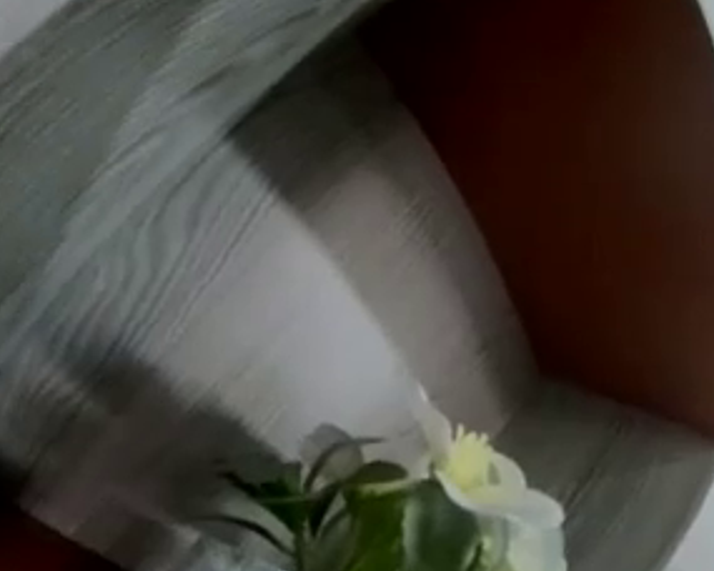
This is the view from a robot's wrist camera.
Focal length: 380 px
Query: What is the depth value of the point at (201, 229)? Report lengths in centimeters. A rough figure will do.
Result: Relative to the camera, the point at (201, 229) sits at a depth of 15 cm.
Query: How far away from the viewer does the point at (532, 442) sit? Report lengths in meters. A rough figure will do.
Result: Measured from the camera, the point at (532, 442) is 0.23 m away.
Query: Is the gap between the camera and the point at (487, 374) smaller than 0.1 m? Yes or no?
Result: no
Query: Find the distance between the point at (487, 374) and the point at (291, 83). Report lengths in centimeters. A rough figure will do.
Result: As the crow flies, the point at (487, 374) to the point at (291, 83) is 20 cm.
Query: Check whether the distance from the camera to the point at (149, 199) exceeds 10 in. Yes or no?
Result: no
